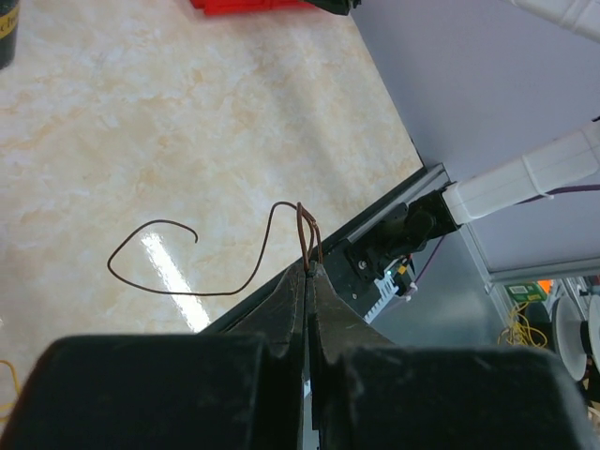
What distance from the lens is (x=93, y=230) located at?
35.4cm

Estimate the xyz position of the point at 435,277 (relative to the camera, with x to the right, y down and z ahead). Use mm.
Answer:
(254, 100, 711)

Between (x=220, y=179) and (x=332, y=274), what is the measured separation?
0.691 feet

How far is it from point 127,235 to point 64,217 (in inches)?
2.26

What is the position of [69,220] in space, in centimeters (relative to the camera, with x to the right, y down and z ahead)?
(-22.2, -0.5, 34.3)

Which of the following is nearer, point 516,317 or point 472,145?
point 472,145

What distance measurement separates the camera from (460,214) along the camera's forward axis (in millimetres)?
496

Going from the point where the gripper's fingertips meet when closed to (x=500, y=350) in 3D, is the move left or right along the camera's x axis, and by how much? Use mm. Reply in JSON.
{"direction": "right", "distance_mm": 17}

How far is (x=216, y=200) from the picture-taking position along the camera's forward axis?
1.471ft

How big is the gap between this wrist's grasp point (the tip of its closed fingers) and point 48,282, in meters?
0.288

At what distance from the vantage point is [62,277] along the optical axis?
329 millimetres

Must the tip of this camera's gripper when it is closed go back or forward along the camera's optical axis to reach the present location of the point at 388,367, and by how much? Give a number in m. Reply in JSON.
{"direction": "back", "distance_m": 0.117}

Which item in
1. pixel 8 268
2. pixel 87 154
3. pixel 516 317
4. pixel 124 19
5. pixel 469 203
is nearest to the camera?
pixel 8 268

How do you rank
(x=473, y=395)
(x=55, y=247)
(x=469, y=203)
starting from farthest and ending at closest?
(x=469, y=203) > (x=55, y=247) > (x=473, y=395)

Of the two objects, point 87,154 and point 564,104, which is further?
point 564,104

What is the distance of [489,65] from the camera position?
0.691 metres

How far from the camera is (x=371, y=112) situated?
711 millimetres

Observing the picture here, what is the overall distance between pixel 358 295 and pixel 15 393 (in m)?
0.412

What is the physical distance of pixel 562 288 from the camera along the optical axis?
3.220ft

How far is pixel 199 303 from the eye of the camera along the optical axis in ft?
1.329

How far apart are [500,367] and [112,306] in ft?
1.255

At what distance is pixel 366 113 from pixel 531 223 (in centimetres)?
41.5

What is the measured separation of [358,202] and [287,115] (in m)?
0.185

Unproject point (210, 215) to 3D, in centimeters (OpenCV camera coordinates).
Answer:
(-11.3, -1.3, 43.9)

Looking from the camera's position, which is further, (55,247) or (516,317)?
(516,317)

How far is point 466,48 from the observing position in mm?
704

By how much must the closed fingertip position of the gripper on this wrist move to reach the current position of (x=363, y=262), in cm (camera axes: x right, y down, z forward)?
(9.1, 3.9, 42.6)
